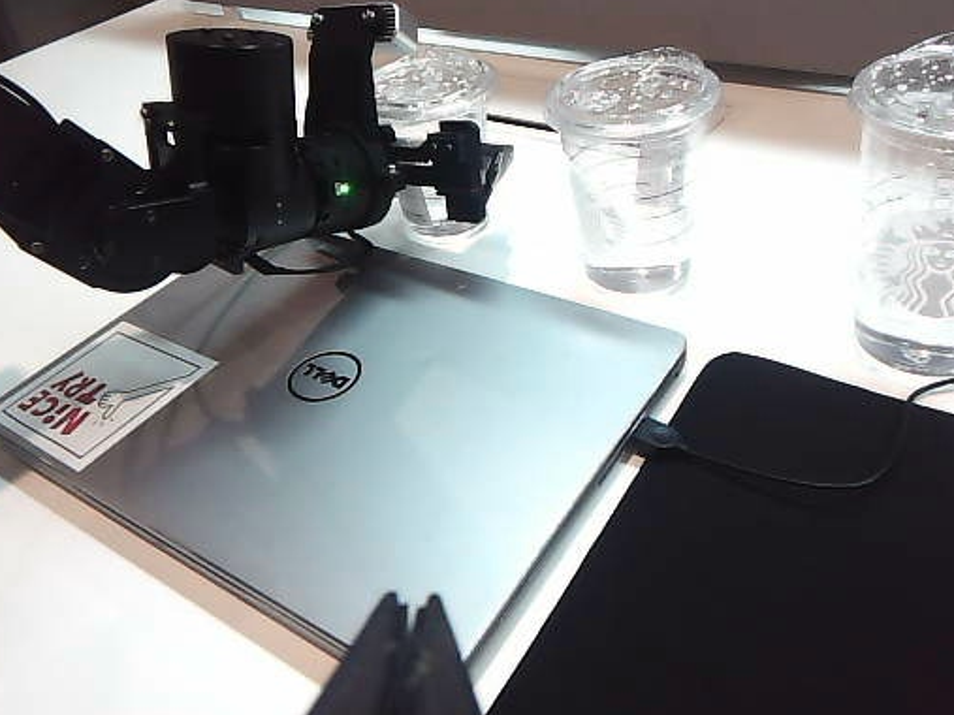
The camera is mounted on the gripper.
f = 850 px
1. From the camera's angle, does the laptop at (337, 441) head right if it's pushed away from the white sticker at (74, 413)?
Yes
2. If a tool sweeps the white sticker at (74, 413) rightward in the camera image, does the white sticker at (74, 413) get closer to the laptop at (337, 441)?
Yes
